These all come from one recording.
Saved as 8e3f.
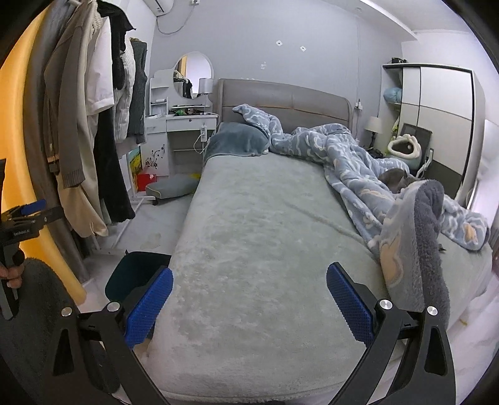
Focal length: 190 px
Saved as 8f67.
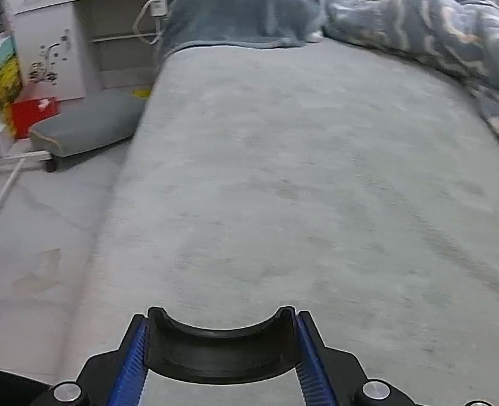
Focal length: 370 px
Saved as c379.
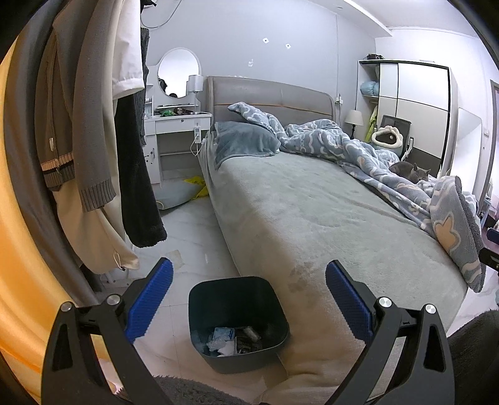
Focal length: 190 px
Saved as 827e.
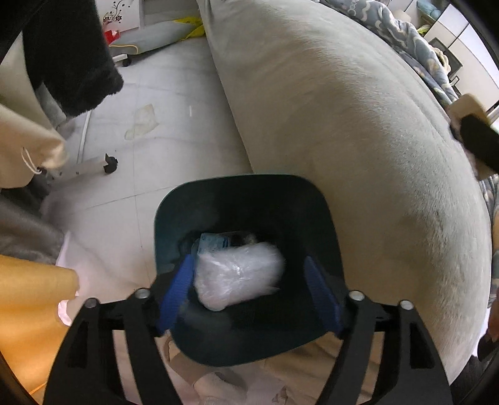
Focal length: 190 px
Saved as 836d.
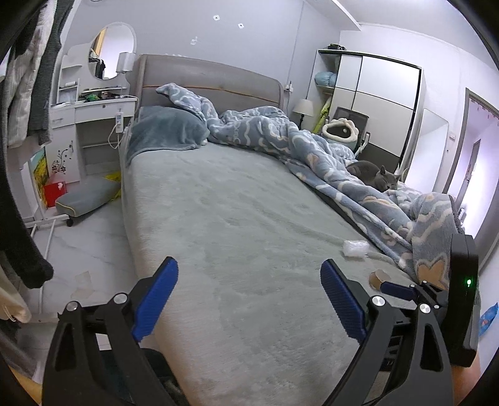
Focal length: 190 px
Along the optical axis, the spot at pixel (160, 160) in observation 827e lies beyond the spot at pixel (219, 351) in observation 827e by 13 inches.
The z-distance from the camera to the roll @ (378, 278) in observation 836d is 11 inches.
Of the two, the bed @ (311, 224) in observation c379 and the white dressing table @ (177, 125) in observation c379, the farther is the white dressing table.
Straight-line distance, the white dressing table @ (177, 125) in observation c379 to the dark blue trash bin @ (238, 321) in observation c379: 59 inches.
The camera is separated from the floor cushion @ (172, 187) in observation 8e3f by 59 inches.
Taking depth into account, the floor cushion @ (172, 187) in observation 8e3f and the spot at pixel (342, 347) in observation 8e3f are 61 inches apart.
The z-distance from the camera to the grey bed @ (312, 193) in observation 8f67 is 14 inches.
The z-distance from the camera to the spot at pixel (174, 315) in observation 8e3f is 9 inches.
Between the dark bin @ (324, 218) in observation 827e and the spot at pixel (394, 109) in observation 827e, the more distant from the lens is the dark bin @ (324, 218) in observation 827e.
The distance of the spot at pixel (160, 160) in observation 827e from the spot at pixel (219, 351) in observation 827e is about 20 inches.
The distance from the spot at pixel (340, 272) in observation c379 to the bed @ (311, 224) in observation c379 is 15 inches.
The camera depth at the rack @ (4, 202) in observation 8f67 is 40 inches.
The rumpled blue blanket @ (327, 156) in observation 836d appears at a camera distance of 27 inches.
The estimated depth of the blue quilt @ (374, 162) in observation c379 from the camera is 31 inches.
